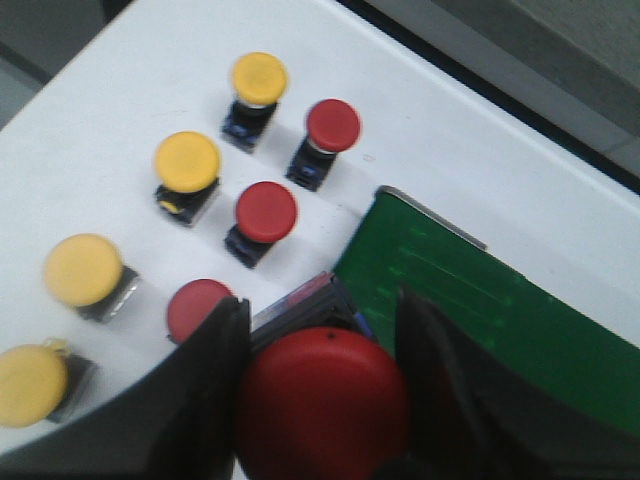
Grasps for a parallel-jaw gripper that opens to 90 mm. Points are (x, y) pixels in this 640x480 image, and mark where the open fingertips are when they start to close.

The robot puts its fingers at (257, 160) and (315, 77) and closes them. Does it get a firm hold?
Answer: No

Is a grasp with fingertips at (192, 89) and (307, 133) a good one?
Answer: No

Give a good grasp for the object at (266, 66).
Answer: [[213, 92], [295, 110]]

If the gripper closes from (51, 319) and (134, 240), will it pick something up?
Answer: Yes

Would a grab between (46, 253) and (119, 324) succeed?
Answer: Yes

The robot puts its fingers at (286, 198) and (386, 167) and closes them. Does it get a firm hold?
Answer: No

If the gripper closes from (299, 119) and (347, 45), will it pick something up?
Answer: No

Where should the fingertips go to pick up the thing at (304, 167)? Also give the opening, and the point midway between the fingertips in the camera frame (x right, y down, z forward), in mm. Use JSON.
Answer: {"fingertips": [[286, 123], [361, 163]], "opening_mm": 60, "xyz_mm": [2, -53, 348]}

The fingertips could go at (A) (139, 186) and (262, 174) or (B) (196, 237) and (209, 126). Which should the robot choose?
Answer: B

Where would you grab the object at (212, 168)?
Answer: [[140, 181], [235, 175]]

